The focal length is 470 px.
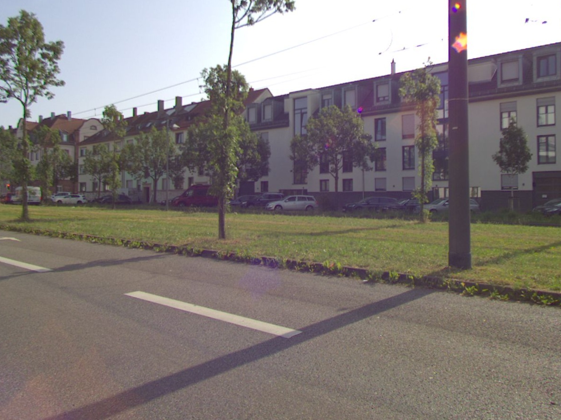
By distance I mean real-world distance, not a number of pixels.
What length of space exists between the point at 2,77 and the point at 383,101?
110 feet

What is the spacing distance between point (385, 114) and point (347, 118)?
8028 millimetres

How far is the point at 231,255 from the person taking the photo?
9.95m

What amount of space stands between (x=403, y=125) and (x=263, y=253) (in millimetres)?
36184

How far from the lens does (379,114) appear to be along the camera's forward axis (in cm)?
4437

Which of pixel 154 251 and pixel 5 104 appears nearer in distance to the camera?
pixel 154 251

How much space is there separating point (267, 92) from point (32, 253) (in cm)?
5321

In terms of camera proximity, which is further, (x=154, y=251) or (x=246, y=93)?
(x=246, y=93)

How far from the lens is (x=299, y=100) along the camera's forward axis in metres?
51.6

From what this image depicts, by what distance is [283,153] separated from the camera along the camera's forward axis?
53043mm

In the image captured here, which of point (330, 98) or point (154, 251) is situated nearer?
point (154, 251)

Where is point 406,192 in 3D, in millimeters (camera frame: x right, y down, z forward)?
(11582, -1612, 43235)

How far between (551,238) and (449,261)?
24.4 feet

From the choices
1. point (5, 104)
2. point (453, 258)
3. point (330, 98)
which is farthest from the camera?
point (330, 98)

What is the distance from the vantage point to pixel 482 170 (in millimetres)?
38456

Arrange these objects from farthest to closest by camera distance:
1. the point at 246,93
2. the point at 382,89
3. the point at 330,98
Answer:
the point at 330,98 → the point at 382,89 → the point at 246,93

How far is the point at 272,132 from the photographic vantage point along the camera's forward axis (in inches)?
2131

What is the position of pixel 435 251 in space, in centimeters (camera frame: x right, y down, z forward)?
(328, 85, 1007)

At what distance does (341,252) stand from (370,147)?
27988 mm

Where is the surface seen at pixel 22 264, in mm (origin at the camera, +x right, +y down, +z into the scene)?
(-5382, 1094, 10014)

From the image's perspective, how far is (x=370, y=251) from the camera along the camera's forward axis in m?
9.95

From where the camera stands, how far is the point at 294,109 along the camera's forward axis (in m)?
52.6

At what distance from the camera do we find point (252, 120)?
57.1 meters
